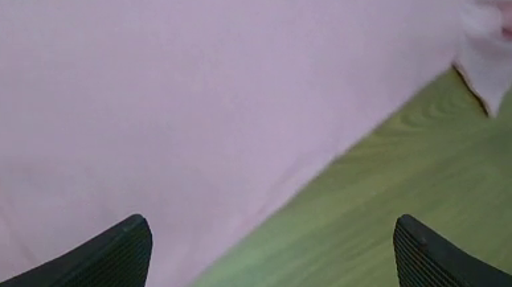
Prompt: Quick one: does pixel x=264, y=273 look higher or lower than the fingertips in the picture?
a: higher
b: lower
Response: b

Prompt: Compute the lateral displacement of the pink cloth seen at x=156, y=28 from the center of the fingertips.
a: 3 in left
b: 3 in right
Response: a

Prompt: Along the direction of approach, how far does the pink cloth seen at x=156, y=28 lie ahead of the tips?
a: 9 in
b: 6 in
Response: b

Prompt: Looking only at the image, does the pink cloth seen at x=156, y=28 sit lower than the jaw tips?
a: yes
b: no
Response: b

